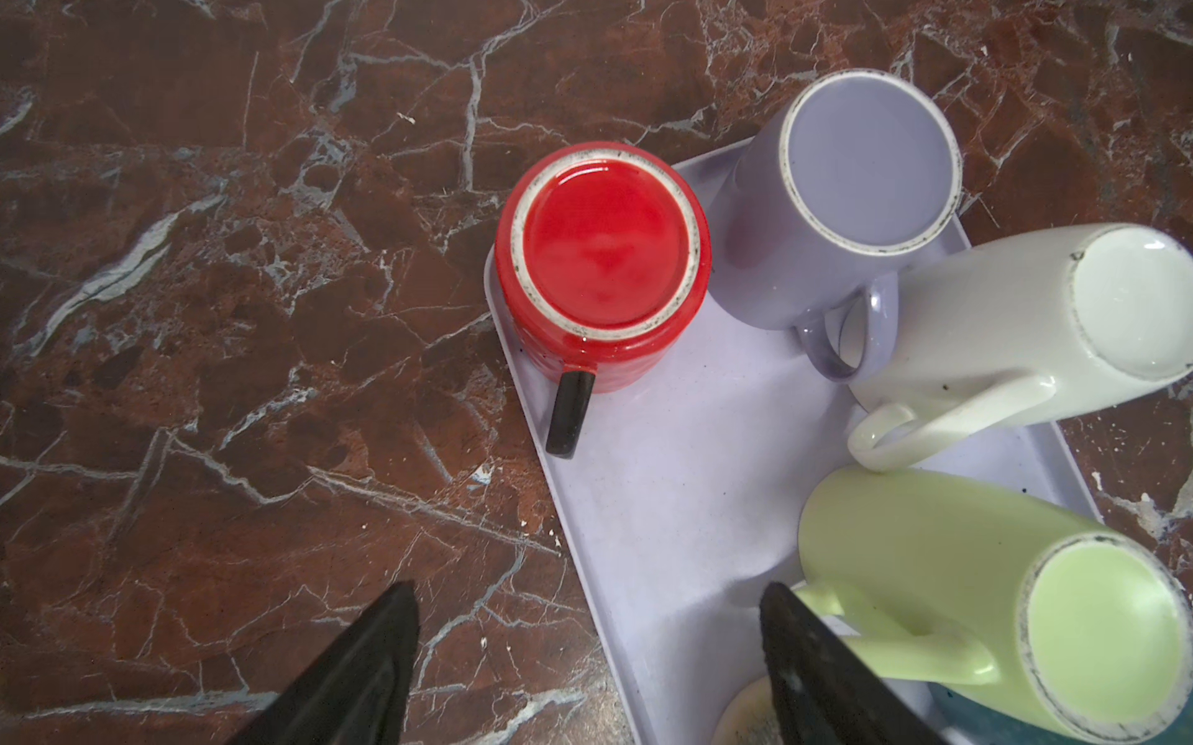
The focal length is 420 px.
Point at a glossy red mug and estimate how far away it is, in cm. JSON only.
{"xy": [607, 257], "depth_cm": 15.5}
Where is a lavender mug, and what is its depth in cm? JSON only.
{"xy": [859, 167], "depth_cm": 16.3}
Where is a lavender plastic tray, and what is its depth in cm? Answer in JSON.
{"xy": [677, 452], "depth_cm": 23.0}
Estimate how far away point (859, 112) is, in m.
0.165
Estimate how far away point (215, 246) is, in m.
0.236
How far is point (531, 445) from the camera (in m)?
0.230
